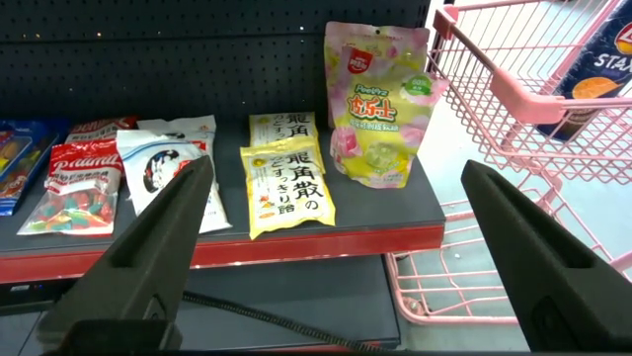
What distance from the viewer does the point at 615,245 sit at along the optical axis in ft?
3.609

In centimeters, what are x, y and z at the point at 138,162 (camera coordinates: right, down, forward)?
(-25.3, -3.1, 47.1)

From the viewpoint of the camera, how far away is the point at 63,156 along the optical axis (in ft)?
1.716

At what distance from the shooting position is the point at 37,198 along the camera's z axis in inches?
20.01

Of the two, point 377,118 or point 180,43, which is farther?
point 180,43

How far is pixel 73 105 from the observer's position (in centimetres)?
59.5

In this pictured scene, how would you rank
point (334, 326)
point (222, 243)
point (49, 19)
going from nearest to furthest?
point (222, 243) → point (49, 19) → point (334, 326)

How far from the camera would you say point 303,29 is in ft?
1.734

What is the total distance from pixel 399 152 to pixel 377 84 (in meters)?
0.101

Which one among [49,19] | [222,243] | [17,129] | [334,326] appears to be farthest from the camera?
[334,326]

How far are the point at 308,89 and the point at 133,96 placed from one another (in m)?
0.317

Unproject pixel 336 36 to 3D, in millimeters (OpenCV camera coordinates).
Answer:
(34, -228, 501)

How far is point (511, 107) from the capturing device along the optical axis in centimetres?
35.2

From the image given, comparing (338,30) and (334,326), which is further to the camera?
(334,326)

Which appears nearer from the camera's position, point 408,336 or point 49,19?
point 49,19

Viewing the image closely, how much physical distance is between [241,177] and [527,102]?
0.396 m

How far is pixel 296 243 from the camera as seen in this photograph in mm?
456

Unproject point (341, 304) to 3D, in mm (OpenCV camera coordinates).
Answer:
(63, 278, 761)

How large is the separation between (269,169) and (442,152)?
874 millimetres

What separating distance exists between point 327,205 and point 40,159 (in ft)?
1.616

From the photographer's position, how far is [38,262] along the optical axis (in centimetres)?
45.3

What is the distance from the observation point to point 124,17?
49.8cm

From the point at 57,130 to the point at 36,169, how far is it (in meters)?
0.091
